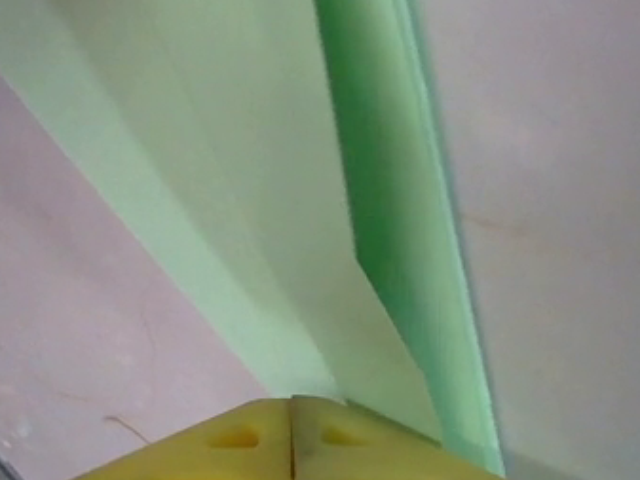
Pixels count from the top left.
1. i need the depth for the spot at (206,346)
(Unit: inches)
about 4.7 in
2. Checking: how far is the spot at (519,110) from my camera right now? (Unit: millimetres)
about 66 mm
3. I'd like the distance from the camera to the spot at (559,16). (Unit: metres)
about 0.060 m
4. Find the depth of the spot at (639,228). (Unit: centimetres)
about 6.4 cm
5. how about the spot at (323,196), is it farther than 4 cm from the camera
yes
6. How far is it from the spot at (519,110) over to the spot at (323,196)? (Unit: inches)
about 1.0 in
